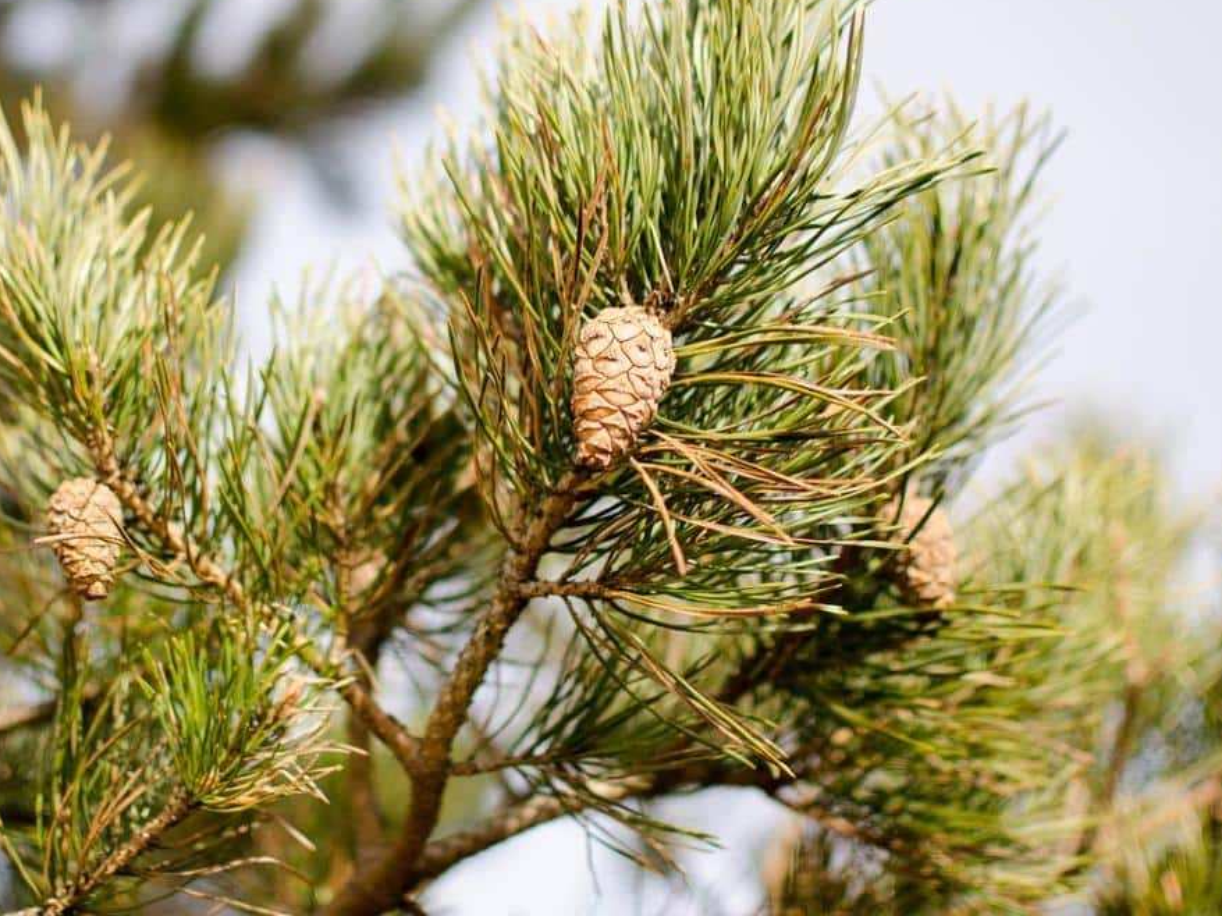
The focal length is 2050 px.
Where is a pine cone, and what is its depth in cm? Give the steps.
Position in the image: (617, 382)
Edge pixels: (594, 467), (639, 306)
Span in pixels = sqrt((639 - 594)^2 + (467 - 306)^2) = 167 px
Real span ≈ 4.6 cm
Distance from the camera = focal length * real span / span in pixels = 2050 * 4.6 / 167 = 56.5 cm
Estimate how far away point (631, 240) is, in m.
0.600
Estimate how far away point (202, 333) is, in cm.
68.7
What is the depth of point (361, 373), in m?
0.716
